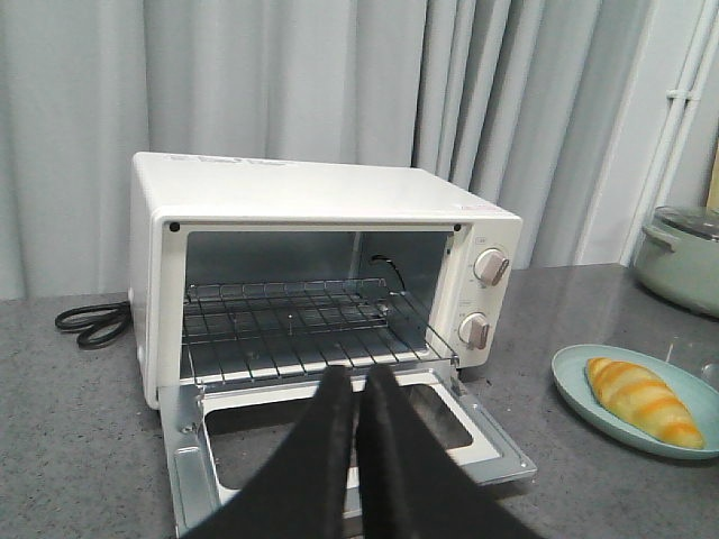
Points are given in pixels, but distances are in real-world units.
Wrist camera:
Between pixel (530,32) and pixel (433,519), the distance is 88.7 cm.
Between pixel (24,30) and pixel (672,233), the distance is 97.4 cm.
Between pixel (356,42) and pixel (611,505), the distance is 59.9 cm.
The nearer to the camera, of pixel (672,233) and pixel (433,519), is pixel (433,519).
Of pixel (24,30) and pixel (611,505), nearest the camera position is pixel (611,505).
